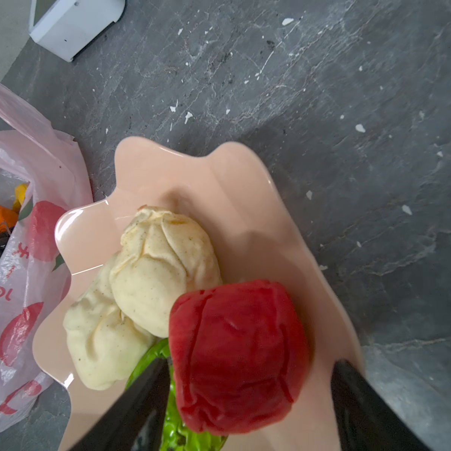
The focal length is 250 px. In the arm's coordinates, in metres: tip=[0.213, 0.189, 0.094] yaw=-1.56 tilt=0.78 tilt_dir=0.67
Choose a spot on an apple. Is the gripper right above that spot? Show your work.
Apple: pixel (237, 351)
Going straight down, the gripper lands at: (261, 360)
Error right in the picture ≈ -0.009 m
Error up in the picture ≈ 0.003 m
Picture right, in the arm's axes = (cos(yaw), sin(yaw)) = (cos(-1.56), sin(-1.56)) = (0.011, -1.000)
Picture up, in the arm's axes = (-sin(yaw), cos(yaw)) = (1.000, 0.011)
Move = error right × picture right + error up × picture up = -0.009 × (0.011, -1.000) + 0.003 × (1.000, 0.011) = (0.003, 0.009) m
Target = tip + move = (0.213, 0.189) + (0.003, 0.009) = (0.216, 0.198) m
Length of the move = √(0.003² + 0.009²) = 0.009 m
Lined up (within 0.02 m)? 0.009 < 0.02, so yes
